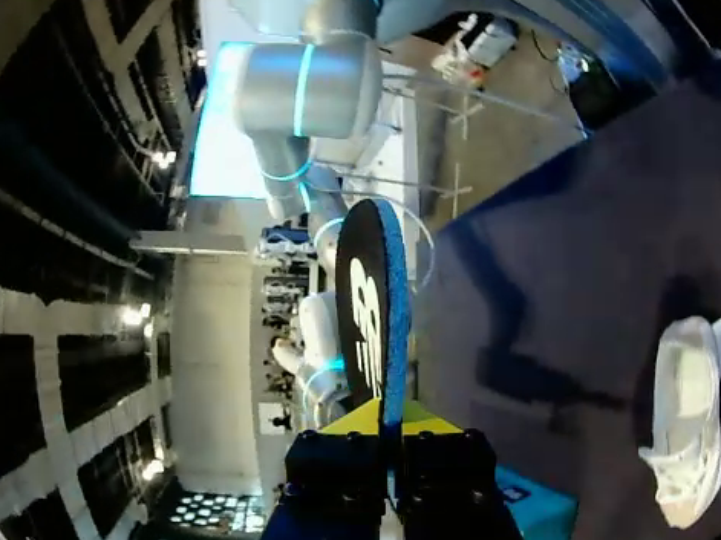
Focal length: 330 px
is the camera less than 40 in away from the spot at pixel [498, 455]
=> yes
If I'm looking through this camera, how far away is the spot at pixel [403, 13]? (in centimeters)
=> 43.6 cm
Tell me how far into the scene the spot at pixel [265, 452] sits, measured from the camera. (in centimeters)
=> 714.5 cm
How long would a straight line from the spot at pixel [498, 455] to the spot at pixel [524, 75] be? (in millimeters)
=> 2002 mm
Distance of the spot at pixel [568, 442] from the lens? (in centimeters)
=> 42.2 cm
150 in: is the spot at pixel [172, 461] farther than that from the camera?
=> yes
